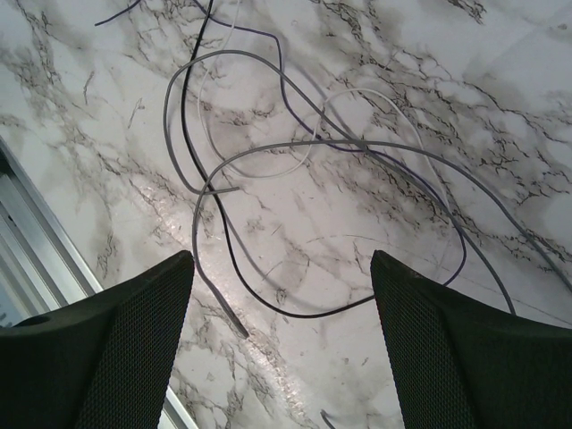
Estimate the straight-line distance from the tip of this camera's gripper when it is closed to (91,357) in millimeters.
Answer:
86

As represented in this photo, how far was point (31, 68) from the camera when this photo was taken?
33.1 cm

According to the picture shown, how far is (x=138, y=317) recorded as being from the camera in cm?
9.3

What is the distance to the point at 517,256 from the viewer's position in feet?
0.851

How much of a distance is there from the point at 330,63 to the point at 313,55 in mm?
16

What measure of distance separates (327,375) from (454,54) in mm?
271

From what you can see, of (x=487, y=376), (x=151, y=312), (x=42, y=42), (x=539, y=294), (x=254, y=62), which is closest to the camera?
(x=487, y=376)

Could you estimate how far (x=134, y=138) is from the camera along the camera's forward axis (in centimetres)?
31.2

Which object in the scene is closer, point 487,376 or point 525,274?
point 487,376

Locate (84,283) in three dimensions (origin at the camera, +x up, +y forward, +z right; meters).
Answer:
(-0.062, 0.322, -0.188)

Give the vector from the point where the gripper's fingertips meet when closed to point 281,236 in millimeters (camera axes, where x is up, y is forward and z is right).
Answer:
(2, 140, 1)

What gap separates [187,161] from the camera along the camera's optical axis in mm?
304

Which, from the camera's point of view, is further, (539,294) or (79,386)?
(539,294)

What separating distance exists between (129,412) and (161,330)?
0.083 feet

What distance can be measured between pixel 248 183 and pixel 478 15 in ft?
0.723

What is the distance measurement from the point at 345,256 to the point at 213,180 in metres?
0.128

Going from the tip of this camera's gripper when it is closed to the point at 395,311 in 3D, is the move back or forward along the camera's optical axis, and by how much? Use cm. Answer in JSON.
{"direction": "back", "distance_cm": 3.4}

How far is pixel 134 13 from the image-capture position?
1.028ft

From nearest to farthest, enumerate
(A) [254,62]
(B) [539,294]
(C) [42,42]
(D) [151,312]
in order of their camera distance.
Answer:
(D) [151,312] < (B) [539,294] < (A) [254,62] < (C) [42,42]

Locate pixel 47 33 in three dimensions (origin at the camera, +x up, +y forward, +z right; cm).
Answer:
(17.3, 32.8, -22.7)

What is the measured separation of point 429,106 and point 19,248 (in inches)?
15.38

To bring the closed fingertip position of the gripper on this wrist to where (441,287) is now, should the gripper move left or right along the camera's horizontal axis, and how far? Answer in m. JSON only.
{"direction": "right", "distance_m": 0.051}

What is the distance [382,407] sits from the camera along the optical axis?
27.4 centimetres

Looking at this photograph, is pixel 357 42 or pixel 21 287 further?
pixel 21 287

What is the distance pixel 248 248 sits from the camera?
0.964 feet

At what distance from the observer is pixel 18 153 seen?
33.3 centimetres

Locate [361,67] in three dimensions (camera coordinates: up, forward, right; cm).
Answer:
(11.9, 27.9, 5.9)
